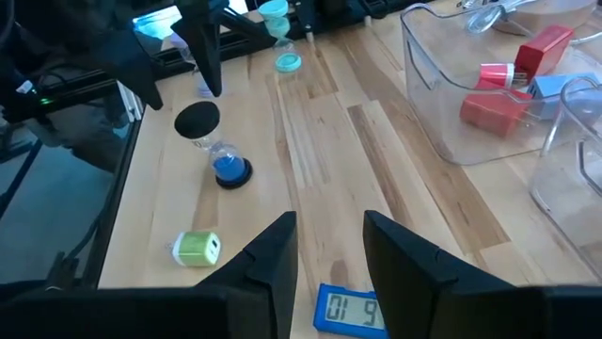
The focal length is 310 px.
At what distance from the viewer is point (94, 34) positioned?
242 millimetres

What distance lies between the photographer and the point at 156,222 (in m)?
0.356

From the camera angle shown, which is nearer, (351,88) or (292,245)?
(292,245)

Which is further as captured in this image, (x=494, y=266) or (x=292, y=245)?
(x=494, y=266)

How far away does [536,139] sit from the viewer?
0.321 meters

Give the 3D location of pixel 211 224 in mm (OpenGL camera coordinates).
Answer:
(-107, -61, -338)

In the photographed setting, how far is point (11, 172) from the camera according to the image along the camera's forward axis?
186.3 centimetres

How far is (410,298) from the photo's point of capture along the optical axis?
0.070 m

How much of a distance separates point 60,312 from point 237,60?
57.4 centimetres

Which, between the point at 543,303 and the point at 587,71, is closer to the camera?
the point at 543,303

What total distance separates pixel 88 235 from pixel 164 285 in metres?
0.118

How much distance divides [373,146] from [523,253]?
180 millimetres

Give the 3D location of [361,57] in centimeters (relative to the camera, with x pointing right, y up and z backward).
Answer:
(8.7, 17.8, -48.5)

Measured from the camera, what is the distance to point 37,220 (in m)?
1.549

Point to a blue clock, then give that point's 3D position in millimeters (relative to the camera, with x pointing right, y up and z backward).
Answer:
[348,309], at (34, -113, -244)

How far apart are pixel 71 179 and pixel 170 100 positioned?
162.1 centimetres

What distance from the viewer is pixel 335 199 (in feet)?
1.073

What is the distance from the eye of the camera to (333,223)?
0.309 meters
